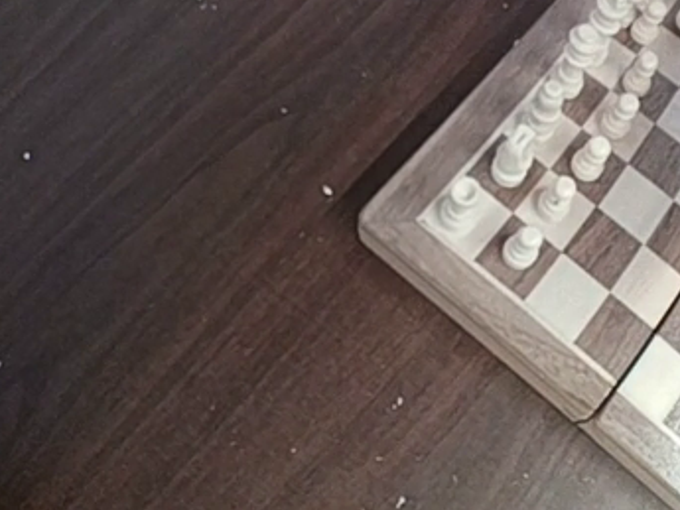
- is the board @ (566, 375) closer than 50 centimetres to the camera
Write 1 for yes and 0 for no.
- 1
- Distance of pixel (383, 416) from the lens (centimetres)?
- About 30.9 centimetres
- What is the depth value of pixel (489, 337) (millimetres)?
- About 300 millimetres
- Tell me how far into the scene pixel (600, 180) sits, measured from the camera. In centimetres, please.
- About 31.1 centimetres
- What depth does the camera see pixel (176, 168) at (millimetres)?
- About 351 millimetres
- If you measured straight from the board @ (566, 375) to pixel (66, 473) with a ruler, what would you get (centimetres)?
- About 24.6 centimetres
